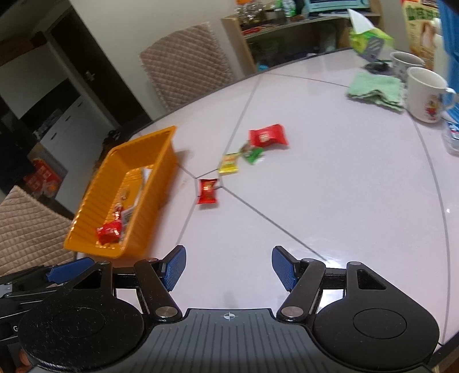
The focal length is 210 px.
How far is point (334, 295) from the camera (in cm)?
18.9
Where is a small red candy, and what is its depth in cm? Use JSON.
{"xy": [270, 135], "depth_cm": 34.5}
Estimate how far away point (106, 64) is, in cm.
215.2
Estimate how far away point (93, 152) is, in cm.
233.3
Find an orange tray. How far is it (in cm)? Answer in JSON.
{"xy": [118, 175], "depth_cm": 47.7}
